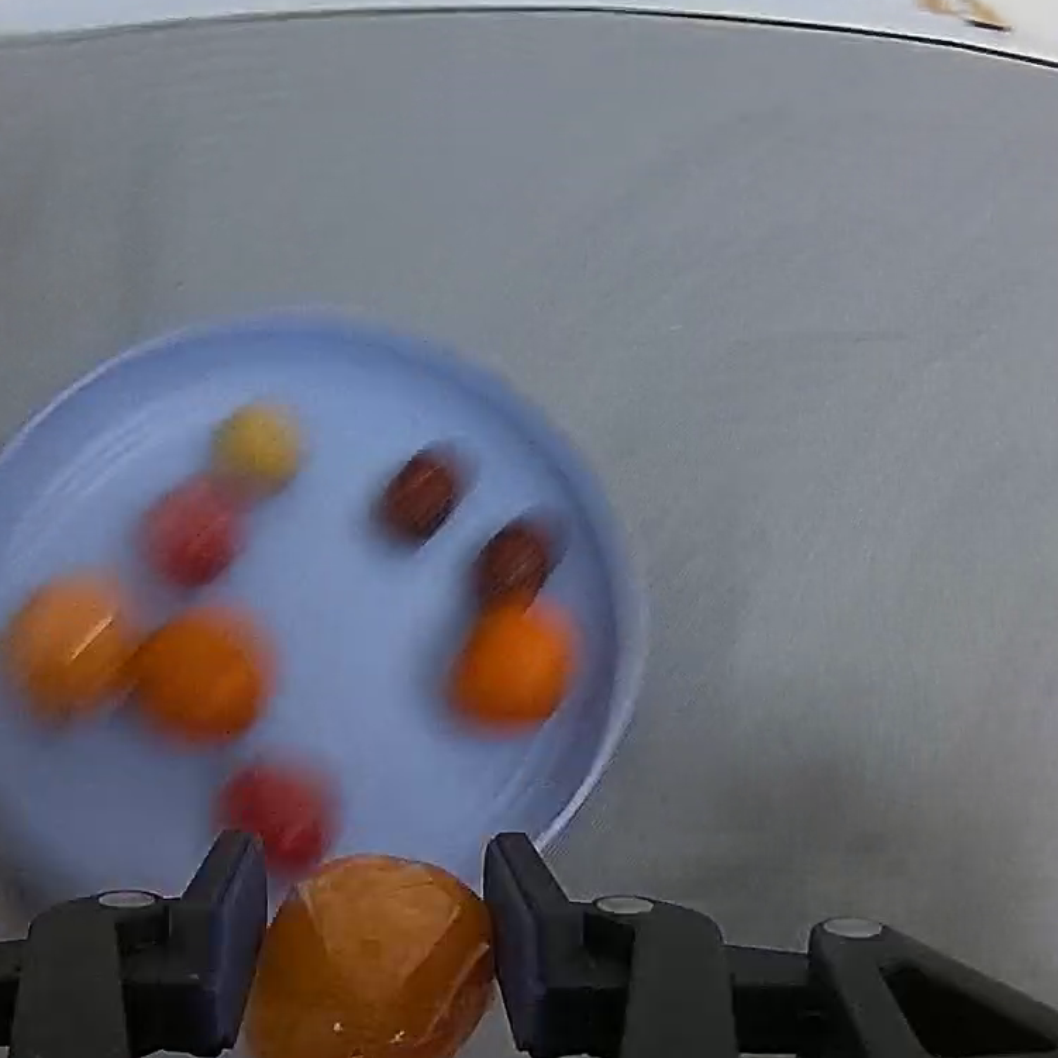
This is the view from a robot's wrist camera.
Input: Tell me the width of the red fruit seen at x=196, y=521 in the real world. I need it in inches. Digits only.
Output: 1.1
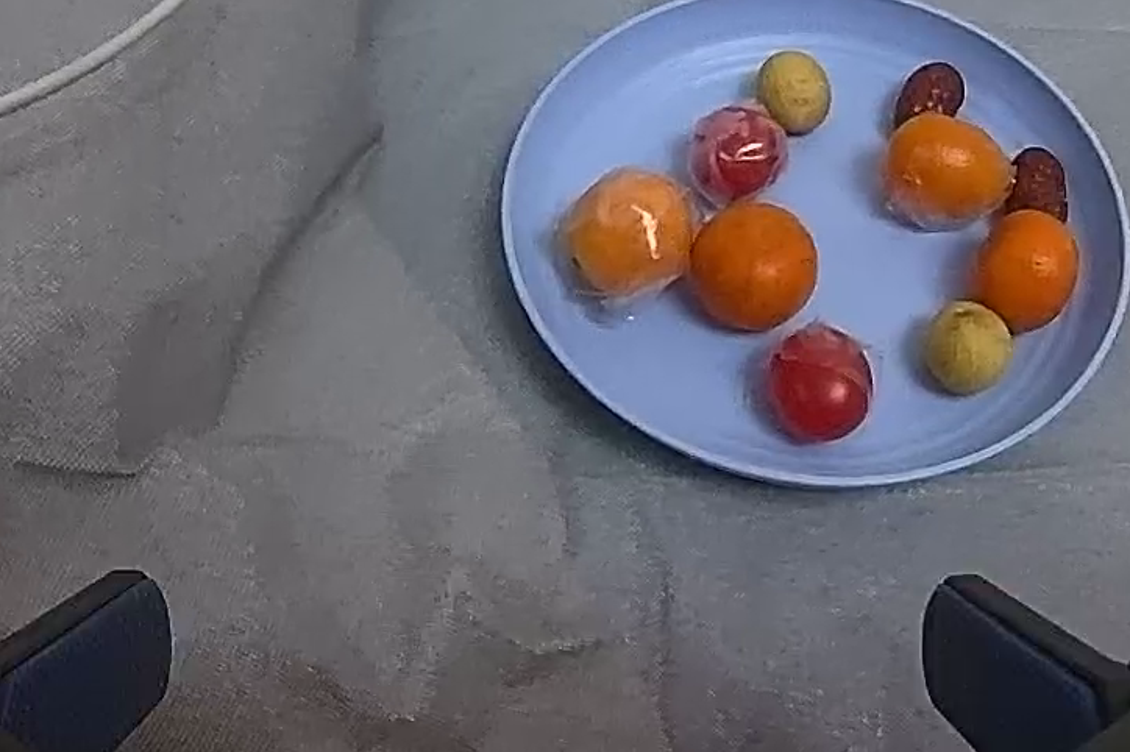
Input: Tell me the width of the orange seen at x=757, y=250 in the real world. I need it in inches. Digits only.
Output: 1.5
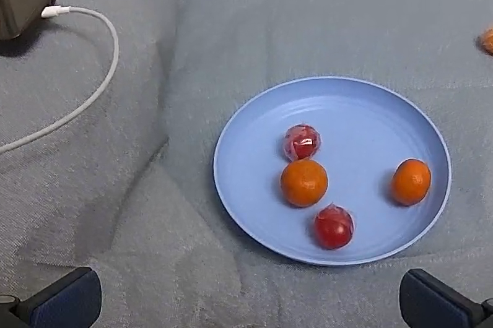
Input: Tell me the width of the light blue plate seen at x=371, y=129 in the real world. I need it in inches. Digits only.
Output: 7.8
